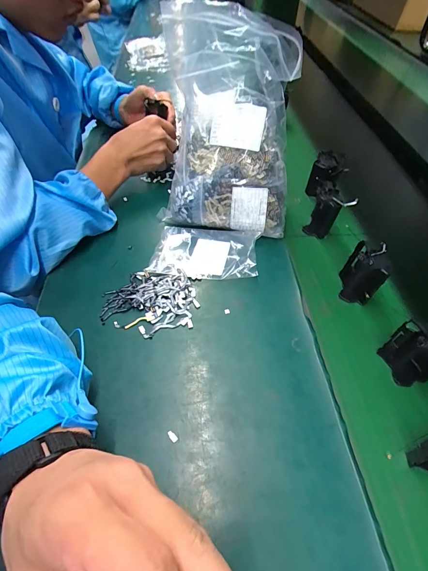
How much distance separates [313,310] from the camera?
38.2cm

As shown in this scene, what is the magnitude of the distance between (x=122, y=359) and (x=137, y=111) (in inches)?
18.16

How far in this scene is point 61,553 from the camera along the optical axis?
0.442 feet

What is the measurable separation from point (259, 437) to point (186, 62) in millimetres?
443

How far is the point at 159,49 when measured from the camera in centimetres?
88.4

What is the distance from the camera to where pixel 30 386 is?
0.237m

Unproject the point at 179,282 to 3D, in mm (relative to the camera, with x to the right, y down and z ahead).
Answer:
(-45, -4, 403)

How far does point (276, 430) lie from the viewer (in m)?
0.299

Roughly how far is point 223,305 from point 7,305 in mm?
238

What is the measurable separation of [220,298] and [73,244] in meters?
0.221

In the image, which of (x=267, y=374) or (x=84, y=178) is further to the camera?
(x=84, y=178)

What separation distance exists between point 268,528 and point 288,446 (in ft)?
0.214

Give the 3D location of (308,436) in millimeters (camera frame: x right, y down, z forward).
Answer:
(90, 145, 294)

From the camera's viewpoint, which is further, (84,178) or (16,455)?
(84,178)

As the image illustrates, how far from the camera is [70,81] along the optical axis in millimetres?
596

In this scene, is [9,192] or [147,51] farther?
[147,51]

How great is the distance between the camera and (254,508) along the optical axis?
263mm

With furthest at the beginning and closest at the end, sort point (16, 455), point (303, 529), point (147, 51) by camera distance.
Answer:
1. point (147, 51)
2. point (303, 529)
3. point (16, 455)

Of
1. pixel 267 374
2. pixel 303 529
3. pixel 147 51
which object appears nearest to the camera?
pixel 303 529

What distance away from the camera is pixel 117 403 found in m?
0.321

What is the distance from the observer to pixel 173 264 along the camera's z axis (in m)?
0.422

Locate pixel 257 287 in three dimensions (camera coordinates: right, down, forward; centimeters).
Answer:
(5.7, 0.2, 40.0)

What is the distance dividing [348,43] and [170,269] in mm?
1681
